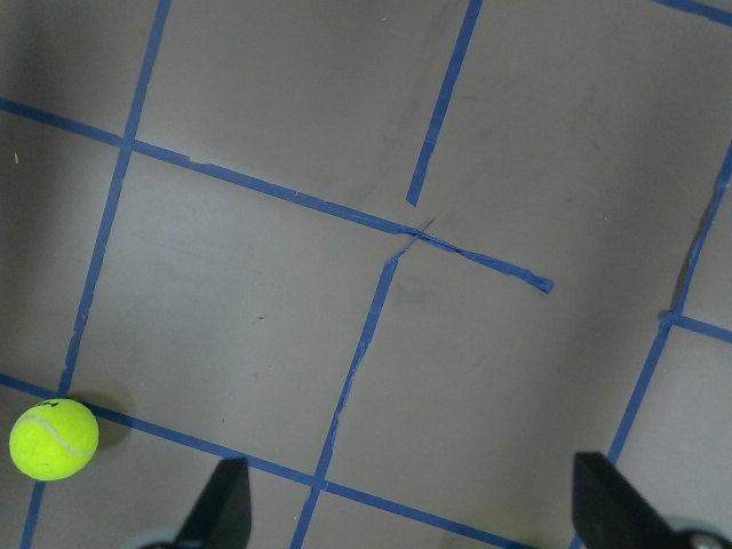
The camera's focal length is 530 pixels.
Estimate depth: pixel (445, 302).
45.7 cm.
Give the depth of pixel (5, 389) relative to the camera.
48.4 cm.
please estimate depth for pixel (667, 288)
44.8 cm.
